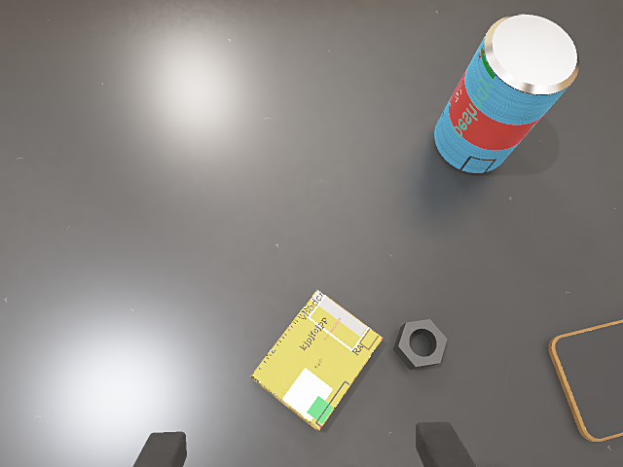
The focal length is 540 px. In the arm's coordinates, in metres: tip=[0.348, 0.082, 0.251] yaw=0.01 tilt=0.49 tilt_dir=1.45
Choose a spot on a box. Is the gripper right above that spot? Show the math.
Box: pixel (316, 359)
Where the gripper would land: (277, 436)
Gap right in the picture ~ 0.028 m
Gap up in the picture ~ 0.050 m
Picture right, in the arm's axes = (cos(yaw), sin(yaw)) = (cos(0.01), sin(0.01)) = (1.000, 0.010)
Picture up, in the arm's axes = (-sin(yaw), cos(yaw)) = (-0.010, 1.000)
Move = gap right * picture right + gap up * picture up = 0.028 * (1.000, 0.010) + 0.050 * (-0.010, 1.000) = (0.028, 0.050) m
Target = tip + move = (0.348, 0.082) + (0.028, 0.050) = (0.376, 0.132) m
Distance to move = sqrt(0.028**2 + 0.050**2) = 0.057 m
Lined up (within 0.02 m)? 0.057 >= 0.02, so no
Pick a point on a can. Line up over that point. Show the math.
Can: pixel (505, 91)
Where the gripper would land: (277, 436)
Gap right in the picture ~ 0.153 m
Gap up in the picture ~ 0.209 m
Picture right, in the arm's axes = (cos(yaw), sin(yaw)) = (cos(0.01), sin(0.01)) = (1.000, 0.010)
Picture up, in the arm's axes = (-sin(yaw), cos(yaw)) = (-0.010, 1.000)
Move = gap right * picture right + gap up * picture up = 0.153 * (1.000, 0.010) + 0.209 * (-0.010, 1.000) = (0.151, 0.211) m
Target = tip + move = (0.348, 0.082) + (0.151, 0.211) = (0.499, 0.293) m
Distance to move = sqrt(0.151**2 + 0.211**2) = 0.259 m
Lined up already (within 0.02 m)? 0.259 >= 0.02, so no
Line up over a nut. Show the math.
Nut: pixel (432, 338)
Where the gripper would land: (277, 436)
Gap right in the picture ~ 0.116 m
Gap up in the picture ~ 0.064 m
Picture right, in the arm's axes = (cos(yaw), sin(yaw)) = (cos(0.01), sin(0.01)) = (1.000, 0.010)
Picture up, in the arm's axes = (-sin(yaw), cos(yaw)) = (-0.010, 1.000)
Move = gap right * picture right + gap up * picture up = 0.116 * (1.000, 0.010) + 0.064 * (-0.010, 1.000) = (0.115, 0.065) m
Target = tip + move = (0.348, 0.082) + (0.115, 0.065) = (0.463, 0.147) m
Distance to move = sqrt(0.115**2 + 0.065**2) = 0.132 m
Lined up already (within 0.02 m)? 0.132 >= 0.02, so no
